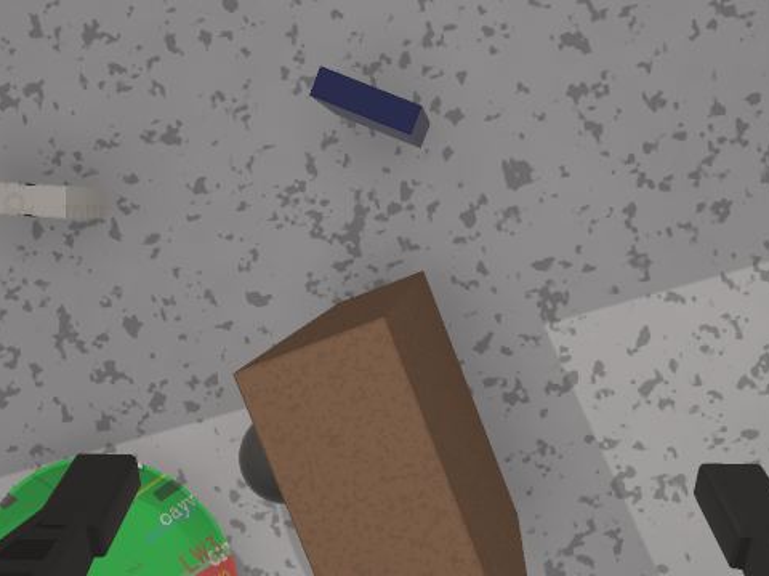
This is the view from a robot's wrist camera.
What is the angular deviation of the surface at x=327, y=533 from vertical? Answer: 90 degrees
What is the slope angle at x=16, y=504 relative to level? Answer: 28 degrees
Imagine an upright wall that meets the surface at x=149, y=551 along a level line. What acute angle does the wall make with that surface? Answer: 90 degrees
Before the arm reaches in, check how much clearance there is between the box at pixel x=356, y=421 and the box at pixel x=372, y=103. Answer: 56 millimetres
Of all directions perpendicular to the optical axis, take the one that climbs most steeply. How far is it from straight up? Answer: 81 degrees
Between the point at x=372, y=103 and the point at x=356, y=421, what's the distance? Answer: 140 millimetres
